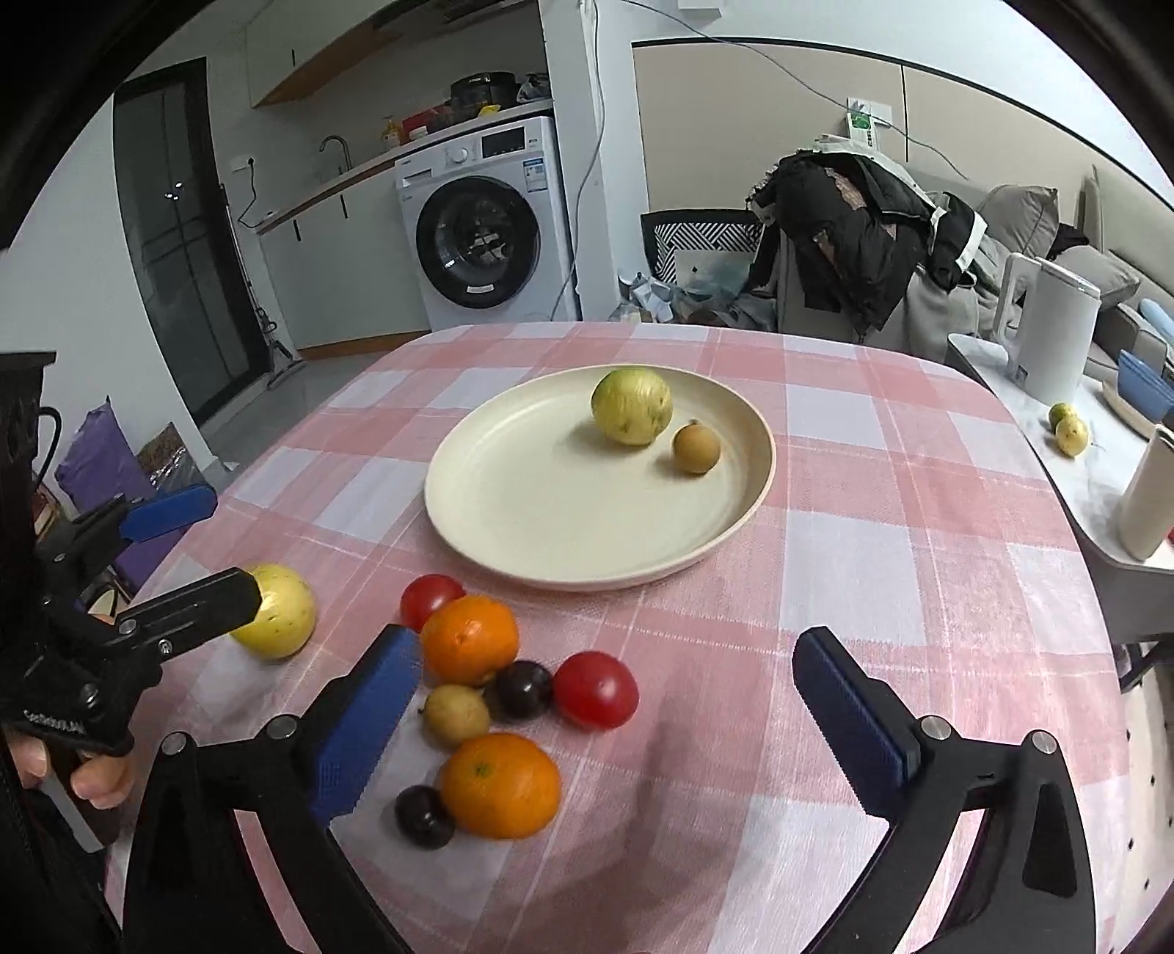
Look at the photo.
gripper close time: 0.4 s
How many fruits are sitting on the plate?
Two fruits
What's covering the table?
The table is covered with a pink and white checked cloth.
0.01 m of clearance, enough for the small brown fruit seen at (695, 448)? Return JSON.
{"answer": false}
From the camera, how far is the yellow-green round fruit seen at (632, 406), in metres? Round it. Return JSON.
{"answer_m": 0.23}
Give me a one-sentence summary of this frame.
A gripper's open jaws face assorted round fruit and a plate on a checked tablecloth, with a washing machine and a sofa in the background.
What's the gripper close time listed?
0.4 s
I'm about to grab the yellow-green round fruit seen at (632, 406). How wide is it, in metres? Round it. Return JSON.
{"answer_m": 0.04}
